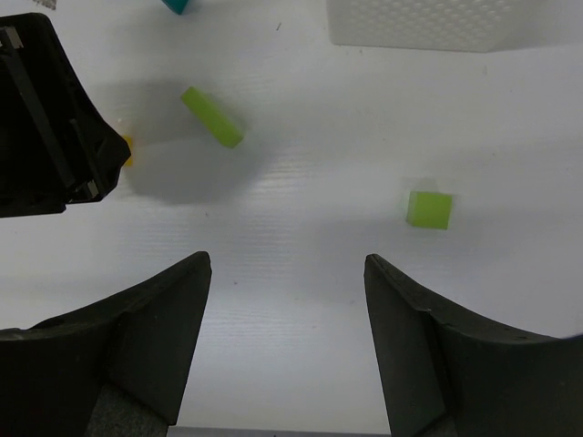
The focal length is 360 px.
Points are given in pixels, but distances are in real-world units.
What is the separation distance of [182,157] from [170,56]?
0.271 feet

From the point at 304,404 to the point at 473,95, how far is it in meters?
0.289

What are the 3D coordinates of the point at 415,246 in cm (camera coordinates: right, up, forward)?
(9.3, -2.4, 28.4)

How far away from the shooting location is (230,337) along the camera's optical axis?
31.1 centimetres

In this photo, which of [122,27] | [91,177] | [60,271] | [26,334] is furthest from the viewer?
[60,271]

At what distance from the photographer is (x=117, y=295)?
3.81 inches

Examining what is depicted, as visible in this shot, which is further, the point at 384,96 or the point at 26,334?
the point at 384,96

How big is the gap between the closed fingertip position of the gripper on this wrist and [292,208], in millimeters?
146

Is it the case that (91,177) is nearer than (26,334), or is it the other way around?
(26,334)

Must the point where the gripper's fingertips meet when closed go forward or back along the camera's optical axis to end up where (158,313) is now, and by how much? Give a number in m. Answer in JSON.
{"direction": "back", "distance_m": 0.052}

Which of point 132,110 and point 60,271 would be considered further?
point 60,271

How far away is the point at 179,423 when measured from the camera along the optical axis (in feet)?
1.072

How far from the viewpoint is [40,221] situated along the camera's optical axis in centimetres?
32.0

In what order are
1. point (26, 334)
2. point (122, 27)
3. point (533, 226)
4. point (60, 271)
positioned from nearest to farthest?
point (26, 334) → point (533, 226) → point (122, 27) → point (60, 271)

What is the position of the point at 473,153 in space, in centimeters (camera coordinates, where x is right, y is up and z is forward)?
(13.3, 4.8, 27.1)

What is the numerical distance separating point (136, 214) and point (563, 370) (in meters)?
0.319

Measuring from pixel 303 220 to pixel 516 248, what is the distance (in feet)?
0.548

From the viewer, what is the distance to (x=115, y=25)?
293mm

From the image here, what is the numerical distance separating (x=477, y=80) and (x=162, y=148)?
0.837ft

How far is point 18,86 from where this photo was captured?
16.2cm

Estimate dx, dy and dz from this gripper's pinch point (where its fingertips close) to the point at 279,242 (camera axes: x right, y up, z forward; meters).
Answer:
(-0.011, -0.003, 0.148)

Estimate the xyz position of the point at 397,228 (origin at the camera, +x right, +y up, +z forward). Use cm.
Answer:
(7.8, -1.0, 28.4)

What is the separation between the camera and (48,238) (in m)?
0.321

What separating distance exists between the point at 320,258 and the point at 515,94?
0.633ft

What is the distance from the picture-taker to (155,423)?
95 millimetres

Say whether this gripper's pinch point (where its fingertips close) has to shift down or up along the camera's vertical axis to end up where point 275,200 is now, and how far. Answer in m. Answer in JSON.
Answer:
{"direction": "up", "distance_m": 0.031}

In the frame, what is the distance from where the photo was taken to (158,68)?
293 mm
